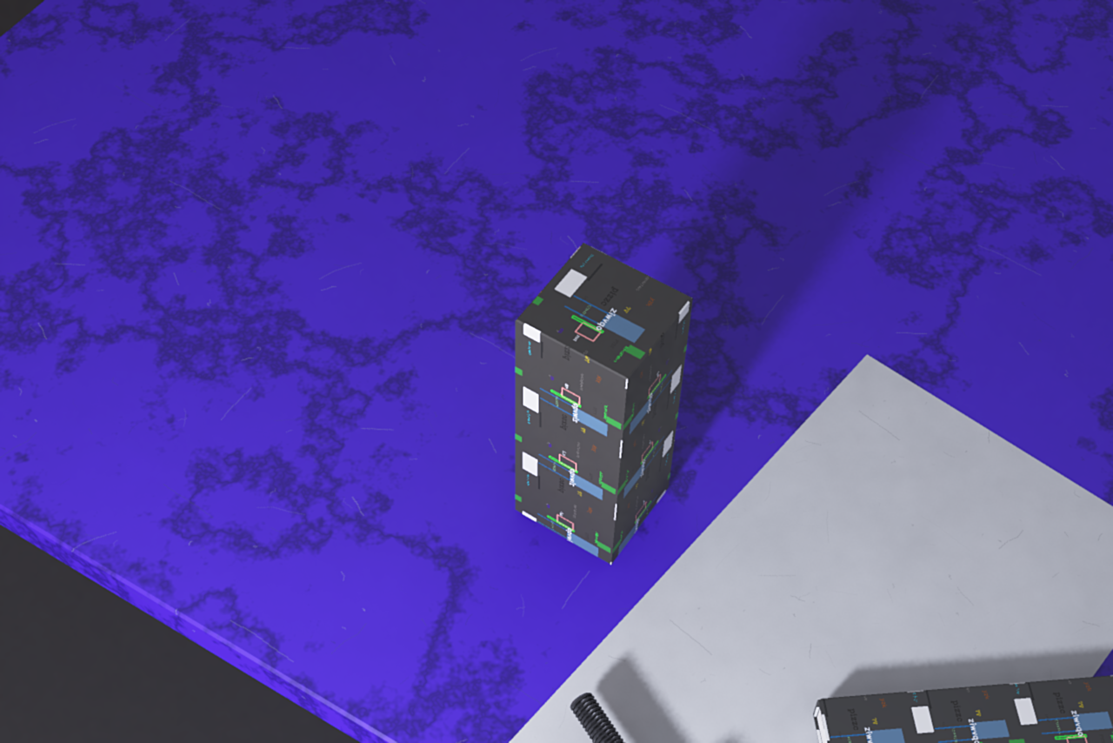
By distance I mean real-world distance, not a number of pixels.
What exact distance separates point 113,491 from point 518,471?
0.267m

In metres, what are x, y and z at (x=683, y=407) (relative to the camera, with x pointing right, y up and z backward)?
(0.086, -0.024, -1.175)

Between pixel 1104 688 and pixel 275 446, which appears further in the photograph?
pixel 275 446

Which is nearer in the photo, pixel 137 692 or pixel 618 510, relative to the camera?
pixel 618 510

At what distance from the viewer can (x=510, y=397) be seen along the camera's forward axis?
1.178m

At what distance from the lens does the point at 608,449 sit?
1.005 m

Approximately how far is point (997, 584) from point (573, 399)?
31.3cm

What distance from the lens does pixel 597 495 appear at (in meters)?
1.049

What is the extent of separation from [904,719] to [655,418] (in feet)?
0.747

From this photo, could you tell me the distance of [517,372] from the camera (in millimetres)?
1004

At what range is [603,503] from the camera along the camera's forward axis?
105.1 centimetres

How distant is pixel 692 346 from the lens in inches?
47.52

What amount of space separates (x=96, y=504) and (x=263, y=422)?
0.120 m

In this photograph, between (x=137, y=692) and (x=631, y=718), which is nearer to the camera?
(x=631, y=718)

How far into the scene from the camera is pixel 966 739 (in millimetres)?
1009

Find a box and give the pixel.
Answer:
(597, 399)

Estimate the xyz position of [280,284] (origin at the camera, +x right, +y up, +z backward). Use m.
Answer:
(-0.196, 0.061, -1.233)

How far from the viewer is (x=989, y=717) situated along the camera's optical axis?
101.8cm
